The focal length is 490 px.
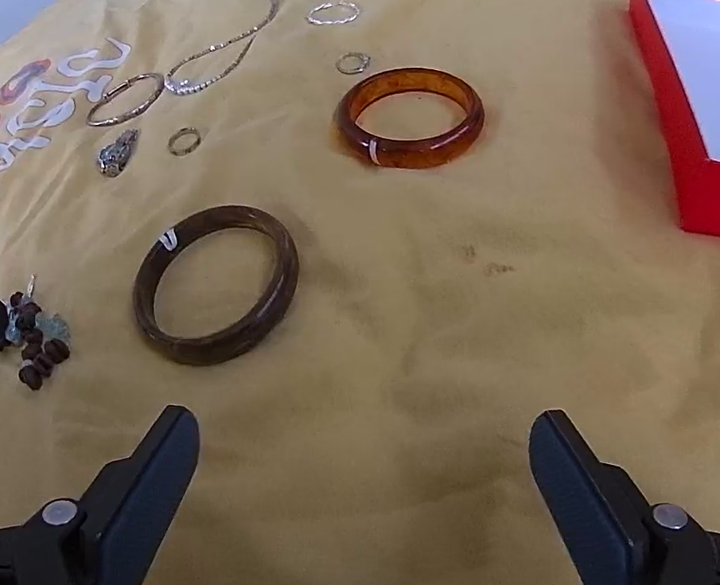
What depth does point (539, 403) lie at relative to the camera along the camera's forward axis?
0.146 meters

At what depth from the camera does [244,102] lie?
279 millimetres

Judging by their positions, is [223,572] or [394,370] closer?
[223,572]

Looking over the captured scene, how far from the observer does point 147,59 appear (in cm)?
36.9

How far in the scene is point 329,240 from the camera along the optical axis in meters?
0.202

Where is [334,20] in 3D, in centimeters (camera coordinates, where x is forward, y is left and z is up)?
(31.8, 1.9, 19.8)

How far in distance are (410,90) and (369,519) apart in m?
0.210

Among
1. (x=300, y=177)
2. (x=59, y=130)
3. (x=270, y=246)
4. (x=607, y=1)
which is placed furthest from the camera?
(x=59, y=130)

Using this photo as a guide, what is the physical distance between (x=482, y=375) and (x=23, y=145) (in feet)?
1.285

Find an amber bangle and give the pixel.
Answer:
[411,118]

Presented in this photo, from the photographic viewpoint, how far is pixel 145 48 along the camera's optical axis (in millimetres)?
382

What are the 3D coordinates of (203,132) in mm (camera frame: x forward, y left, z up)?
(271, 93, 95)

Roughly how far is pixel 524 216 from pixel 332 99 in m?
0.133

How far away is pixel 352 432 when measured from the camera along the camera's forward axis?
0.154m

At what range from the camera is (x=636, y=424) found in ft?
0.439

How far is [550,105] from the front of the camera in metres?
0.222

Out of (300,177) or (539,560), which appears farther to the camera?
(300,177)

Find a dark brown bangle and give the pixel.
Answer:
(215, 283)

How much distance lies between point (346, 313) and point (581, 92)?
170mm
